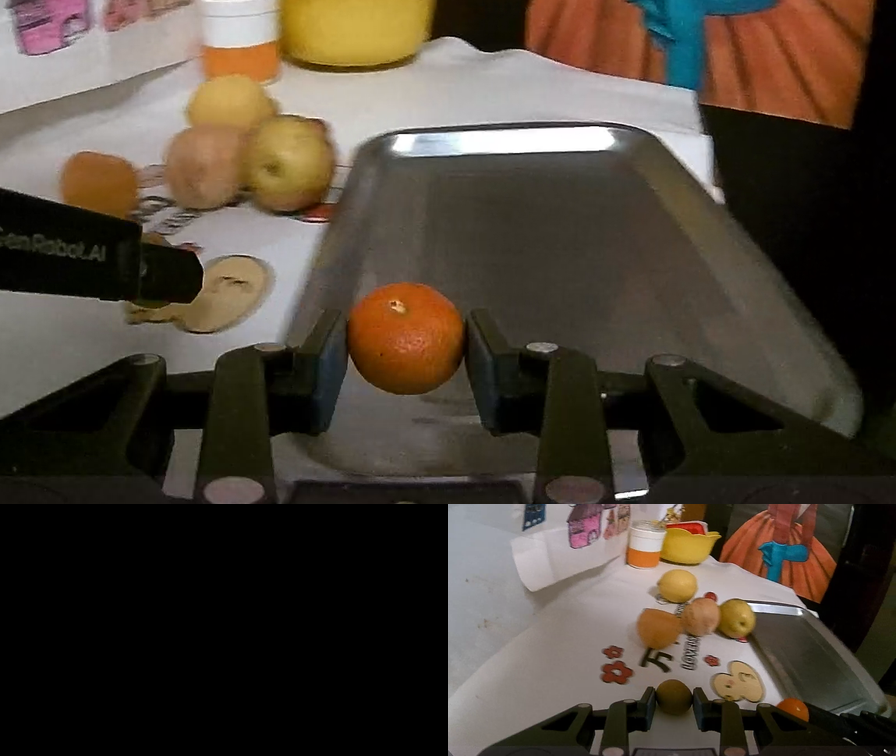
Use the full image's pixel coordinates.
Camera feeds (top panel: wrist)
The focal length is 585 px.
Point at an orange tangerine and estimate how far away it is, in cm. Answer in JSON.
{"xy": [407, 336], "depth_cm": 13.0}
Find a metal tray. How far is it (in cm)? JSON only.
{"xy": [556, 224], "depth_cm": 30.6}
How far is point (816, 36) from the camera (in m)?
0.761
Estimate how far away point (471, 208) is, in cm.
32.9
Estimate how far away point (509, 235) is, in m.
0.299
